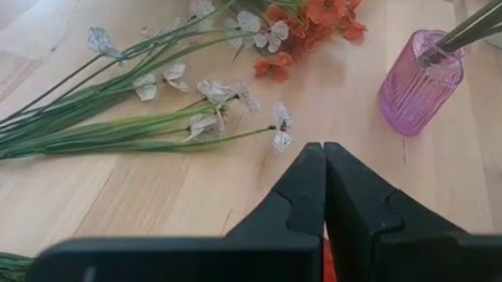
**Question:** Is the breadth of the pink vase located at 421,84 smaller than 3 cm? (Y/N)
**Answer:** N

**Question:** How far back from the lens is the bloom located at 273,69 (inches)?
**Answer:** 13.5 in

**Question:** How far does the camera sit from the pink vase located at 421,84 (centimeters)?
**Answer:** 28.3 cm

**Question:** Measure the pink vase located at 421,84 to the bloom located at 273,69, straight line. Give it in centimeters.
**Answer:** 13.0 cm

